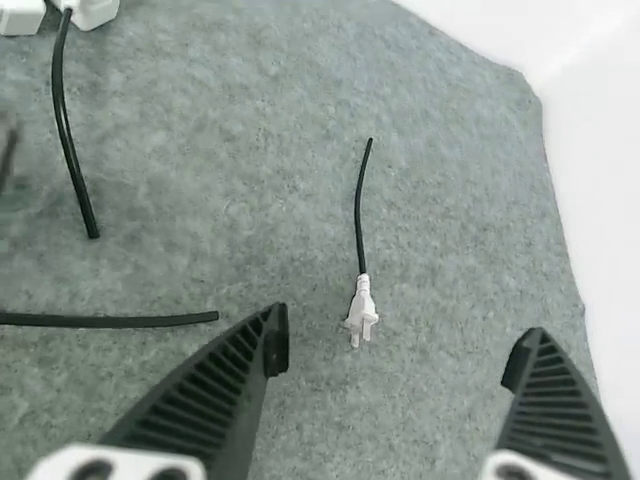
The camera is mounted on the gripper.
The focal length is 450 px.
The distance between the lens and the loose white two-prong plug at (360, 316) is 310 mm.
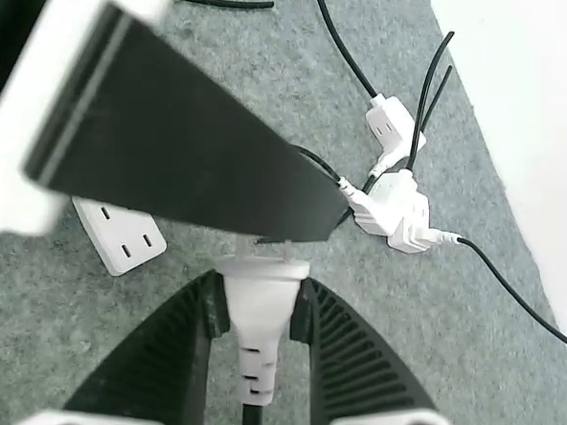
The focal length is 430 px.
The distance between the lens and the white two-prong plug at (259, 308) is 125 mm.
